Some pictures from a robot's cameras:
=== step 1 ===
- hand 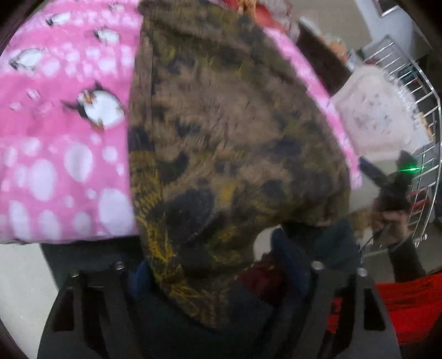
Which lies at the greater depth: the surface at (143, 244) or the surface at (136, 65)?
The surface at (136, 65).
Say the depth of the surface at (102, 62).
Approx. 99mm.
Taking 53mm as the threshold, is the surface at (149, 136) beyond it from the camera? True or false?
True.
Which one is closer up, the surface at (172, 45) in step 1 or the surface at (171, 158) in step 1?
The surface at (171, 158) in step 1.
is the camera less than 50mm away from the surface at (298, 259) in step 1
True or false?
False.
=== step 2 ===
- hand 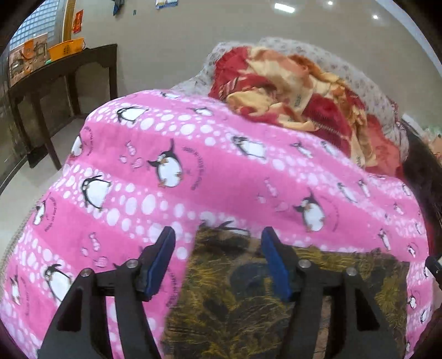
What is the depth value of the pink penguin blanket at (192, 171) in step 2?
Approx. 195mm.
